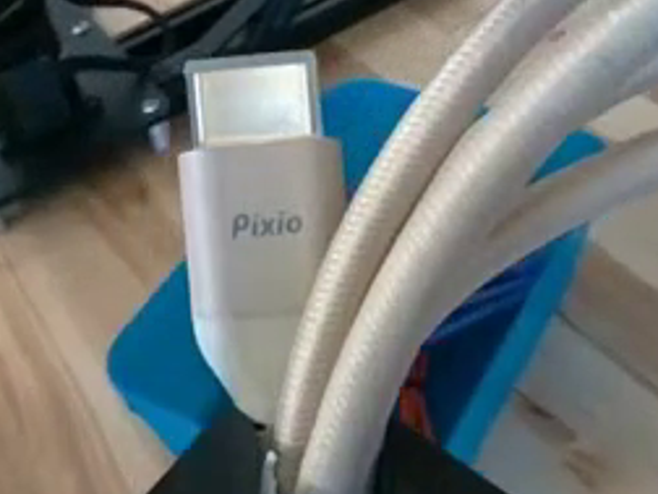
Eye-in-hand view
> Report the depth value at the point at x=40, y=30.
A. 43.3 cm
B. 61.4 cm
A
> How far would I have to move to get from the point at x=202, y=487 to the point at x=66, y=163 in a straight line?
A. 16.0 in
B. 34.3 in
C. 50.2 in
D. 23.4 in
A
